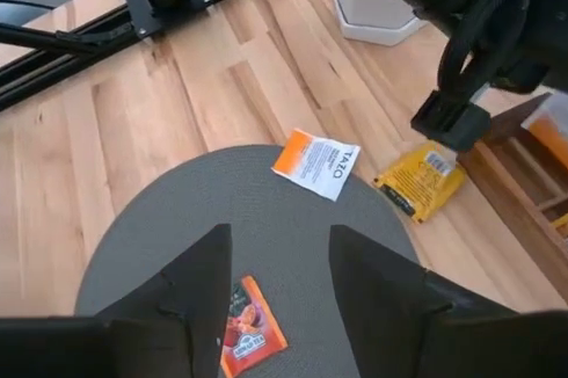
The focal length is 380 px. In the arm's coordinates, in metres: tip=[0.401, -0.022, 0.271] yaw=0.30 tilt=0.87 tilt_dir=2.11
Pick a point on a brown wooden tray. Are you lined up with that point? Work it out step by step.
Brown wooden tray: at (510, 155)
Going straight down, the gripper lands at: (342, 327)
Offset right in the picture: about 0.180 m
Offset up in the picture: about 0.152 m
Picture right, in the arm's axes = (cos(yaw), sin(yaw)) = (cos(0.30), sin(0.30)) = (0.955, 0.296)
Picture up, in the arm's axes = (-sin(yaw), cos(yaw)) = (-0.296, 0.955)
Move = offset right * picture right + offset up * picture up = 0.180 * (0.955, 0.296) + 0.152 * (-0.296, 0.955) = (0.127, 0.198) m
Goal = tip + move = (0.401, -0.022) + (0.127, 0.198) = (0.528, 0.176) m
Length of the move = sqrt(0.127^2 + 0.198^2) = 0.235 m
Lined up (within 0.02 m)? 0.235 >= 0.02, so no
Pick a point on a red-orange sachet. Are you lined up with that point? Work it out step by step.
Red-orange sachet: at (255, 337)
Going straight down, the gripper lands at: (342, 327)
Offset right in the picture: about -0.081 m
Offset up in the picture: about -0.008 m
Picture right, in the arm's axes = (cos(yaw), sin(yaw)) = (cos(0.30), sin(0.30)) = (0.955, 0.296)
Picture up, in the arm's axes = (-sin(yaw), cos(yaw)) = (-0.296, 0.955)
Move = offset right * picture right + offset up * picture up = -0.081 * (0.955, 0.296) + (-0.008) * (-0.296, 0.955) = (-0.075, -0.032) m
Goal = tip + move = (0.401, -0.022) + (-0.075, -0.032) = (0.326, -0.054) m
Length of the move = sqrt((-0.075)^2 + (-0.032)^2) = 0.082 m
Lined up (within 0.02 m)? 0.082 >= 0.02, so no
